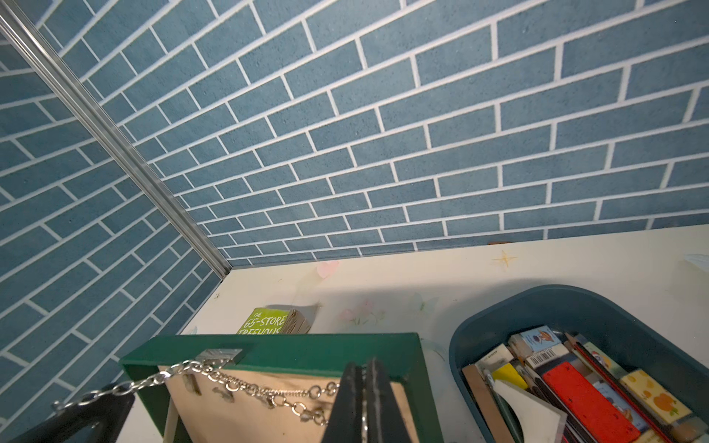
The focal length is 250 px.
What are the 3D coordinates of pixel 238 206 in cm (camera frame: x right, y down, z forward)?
(-27.6, -4.9, 57.6)

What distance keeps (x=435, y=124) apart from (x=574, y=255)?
268mm

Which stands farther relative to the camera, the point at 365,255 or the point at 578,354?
the point at 365,255

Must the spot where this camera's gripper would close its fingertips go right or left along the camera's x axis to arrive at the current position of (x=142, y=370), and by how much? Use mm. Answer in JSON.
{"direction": "left", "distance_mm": 163}

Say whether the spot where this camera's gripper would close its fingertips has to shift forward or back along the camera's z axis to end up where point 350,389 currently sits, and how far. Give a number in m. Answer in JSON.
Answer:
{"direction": "back", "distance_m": 0.019}

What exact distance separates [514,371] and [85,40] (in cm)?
78.9

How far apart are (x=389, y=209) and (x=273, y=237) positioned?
30.5 centimetres

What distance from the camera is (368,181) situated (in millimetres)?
447

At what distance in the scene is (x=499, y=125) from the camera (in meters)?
0.341

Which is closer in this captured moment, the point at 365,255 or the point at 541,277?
the point at 541,277

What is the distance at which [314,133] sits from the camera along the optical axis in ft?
1.381

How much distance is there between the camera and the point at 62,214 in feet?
1.508

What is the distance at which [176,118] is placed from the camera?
1.563 feet

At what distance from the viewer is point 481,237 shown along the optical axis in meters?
0.452

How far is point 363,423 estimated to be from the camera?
0.077 metres

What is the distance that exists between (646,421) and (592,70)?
1.071 feet

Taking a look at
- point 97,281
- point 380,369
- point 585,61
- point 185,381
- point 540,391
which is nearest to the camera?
point 380,369

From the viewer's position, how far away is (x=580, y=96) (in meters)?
0.299

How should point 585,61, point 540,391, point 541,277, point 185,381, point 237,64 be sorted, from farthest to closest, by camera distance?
point 237,64, point 541,277, point 585,61, point 540,391, point 185,381

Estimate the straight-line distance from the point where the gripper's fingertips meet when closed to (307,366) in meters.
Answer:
0.043

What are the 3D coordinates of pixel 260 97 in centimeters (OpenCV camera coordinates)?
(-16.0, -20.3, 40.7)

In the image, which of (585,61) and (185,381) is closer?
(185,381)

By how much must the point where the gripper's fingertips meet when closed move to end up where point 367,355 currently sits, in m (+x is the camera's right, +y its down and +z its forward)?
(0.004, 0.007, 0.028)

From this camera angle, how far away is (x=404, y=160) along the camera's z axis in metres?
0.406

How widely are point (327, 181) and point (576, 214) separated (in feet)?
1.334

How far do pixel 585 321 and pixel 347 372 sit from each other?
302 millimetres

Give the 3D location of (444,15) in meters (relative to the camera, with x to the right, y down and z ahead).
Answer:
(0.101, -0.234, 0.291)
